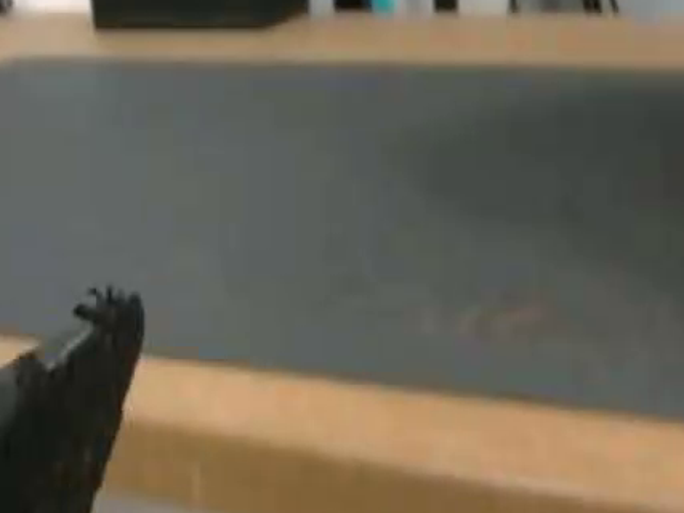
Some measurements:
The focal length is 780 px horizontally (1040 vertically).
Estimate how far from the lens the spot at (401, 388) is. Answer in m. 0.24 meters
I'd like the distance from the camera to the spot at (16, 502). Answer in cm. 9 centimeters
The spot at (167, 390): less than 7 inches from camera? No
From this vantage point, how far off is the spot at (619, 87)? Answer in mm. 527 millimeters
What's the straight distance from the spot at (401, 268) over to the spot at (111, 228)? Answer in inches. 6 inches
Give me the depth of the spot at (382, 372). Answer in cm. 25 centimeters
